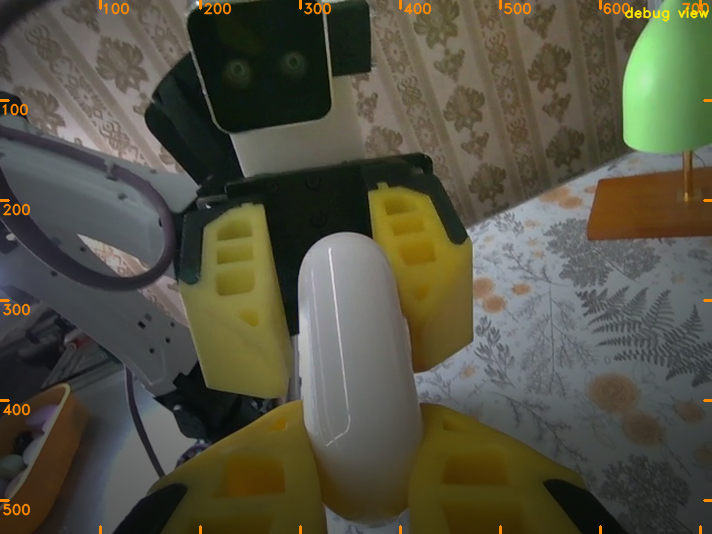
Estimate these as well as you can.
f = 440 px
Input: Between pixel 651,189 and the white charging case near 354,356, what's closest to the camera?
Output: the white charging case near 354,356
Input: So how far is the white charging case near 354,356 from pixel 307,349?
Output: about 1.0 cm
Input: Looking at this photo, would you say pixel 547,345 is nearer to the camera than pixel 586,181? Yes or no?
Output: yes
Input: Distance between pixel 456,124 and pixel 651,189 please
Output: about 29.2 cm
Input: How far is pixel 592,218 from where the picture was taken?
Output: about 57.0 cm
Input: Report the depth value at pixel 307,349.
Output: about 8.1 cm
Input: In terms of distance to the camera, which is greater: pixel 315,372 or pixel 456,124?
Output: pixel 456,124
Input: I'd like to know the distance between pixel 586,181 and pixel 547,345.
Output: about 32.6 cm
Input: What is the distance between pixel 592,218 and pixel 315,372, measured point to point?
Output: about 59.1 cm
